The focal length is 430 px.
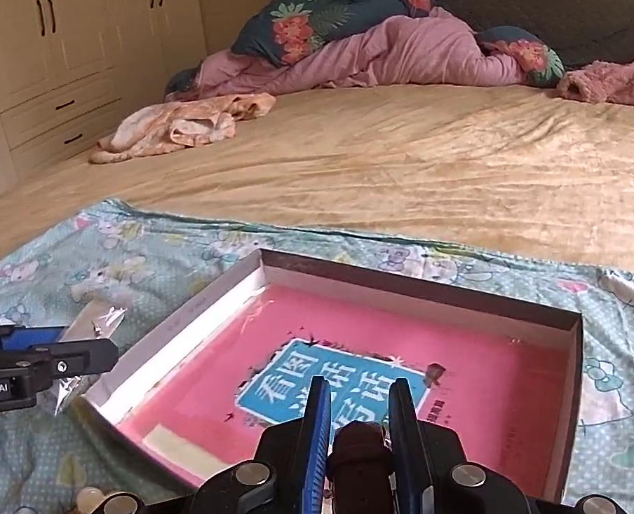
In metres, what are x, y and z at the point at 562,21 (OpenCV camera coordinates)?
(1.007, -1.037, 1.418)

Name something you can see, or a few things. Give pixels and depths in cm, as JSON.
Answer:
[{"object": "brown leather strap", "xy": [367, 484], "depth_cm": 9.2}]

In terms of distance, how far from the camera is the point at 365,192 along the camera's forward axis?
60.3 centimetres

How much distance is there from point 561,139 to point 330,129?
1.631ft

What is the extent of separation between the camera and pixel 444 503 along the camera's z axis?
65 mm

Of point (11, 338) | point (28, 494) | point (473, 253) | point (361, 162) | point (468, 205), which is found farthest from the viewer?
point (361, 162)

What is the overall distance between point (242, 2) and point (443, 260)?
2679 mm

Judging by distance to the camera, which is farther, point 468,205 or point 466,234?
point 468,205

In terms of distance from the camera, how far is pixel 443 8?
167.0 centimetres

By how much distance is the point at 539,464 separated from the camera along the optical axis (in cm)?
21.4

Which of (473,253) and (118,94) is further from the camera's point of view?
(118,94)

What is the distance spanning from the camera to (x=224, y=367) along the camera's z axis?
333 millimetres

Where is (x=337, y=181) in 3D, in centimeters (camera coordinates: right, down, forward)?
(3.1, -11.5, 65.1)

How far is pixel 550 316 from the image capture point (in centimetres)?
29.0

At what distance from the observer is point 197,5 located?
2581mm

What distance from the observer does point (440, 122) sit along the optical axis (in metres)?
0.92

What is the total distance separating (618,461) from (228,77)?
1526 millimetres

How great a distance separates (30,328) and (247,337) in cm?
18.6
